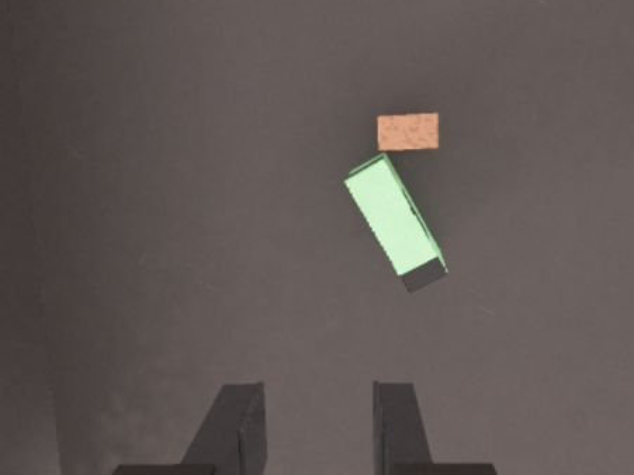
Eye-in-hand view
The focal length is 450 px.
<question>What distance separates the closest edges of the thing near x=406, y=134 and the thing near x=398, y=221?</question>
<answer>0.005 metres</answer>
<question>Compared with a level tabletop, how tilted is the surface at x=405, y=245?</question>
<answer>0°</answer>
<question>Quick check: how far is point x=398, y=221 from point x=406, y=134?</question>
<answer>0.051 metres</answer>
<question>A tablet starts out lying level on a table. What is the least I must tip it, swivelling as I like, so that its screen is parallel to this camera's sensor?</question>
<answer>18°</answer>
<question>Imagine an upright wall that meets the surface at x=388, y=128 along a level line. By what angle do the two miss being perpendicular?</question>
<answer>0°</answer>
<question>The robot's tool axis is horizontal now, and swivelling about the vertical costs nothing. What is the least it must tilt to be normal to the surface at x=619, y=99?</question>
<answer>90°</answer>
